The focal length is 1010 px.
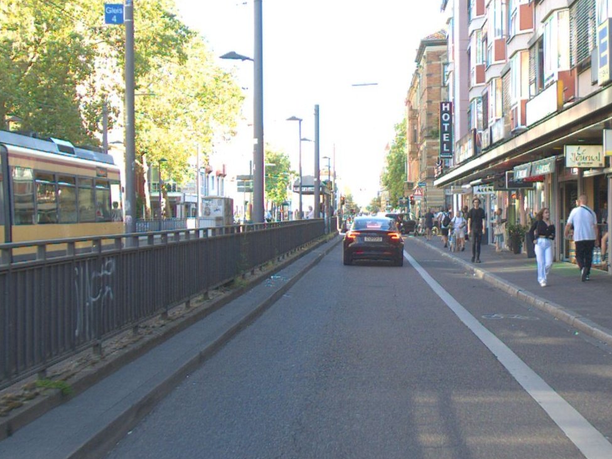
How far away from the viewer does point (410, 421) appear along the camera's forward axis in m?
7.78

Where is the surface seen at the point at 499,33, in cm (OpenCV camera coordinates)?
(775, -750, 4011)

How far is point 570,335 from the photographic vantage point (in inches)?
558

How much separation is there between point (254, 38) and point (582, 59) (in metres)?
8.57

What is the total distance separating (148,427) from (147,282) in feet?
10.5

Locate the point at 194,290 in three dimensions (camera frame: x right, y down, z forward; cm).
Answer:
(-142, 74, 1307)

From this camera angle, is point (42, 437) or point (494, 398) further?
point (494, 398)

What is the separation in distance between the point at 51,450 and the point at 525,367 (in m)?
5.98

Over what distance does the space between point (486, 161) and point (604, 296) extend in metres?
18.7

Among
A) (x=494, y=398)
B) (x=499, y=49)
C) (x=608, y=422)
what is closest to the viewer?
(x=608, y=422)

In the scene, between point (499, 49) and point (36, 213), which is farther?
point (499, 49)

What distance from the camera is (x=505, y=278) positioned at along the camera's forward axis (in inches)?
1000

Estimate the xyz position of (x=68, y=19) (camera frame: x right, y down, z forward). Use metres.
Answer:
(-12.04, -10.15, 52.25)

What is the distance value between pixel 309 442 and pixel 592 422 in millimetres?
2349

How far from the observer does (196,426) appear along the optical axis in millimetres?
7552

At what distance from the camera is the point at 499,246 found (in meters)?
38.6

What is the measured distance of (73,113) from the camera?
170ft

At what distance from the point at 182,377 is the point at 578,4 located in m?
18.6

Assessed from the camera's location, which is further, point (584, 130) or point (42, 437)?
point (584, 130)

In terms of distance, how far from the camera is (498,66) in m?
39.7

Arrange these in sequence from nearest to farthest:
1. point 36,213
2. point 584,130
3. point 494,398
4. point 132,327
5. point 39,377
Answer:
point 39,377 < point 494,398 < point 132,327 < point 584,130 < point 36,213

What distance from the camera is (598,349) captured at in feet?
41.0

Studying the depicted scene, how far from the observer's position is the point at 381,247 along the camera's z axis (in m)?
29.6
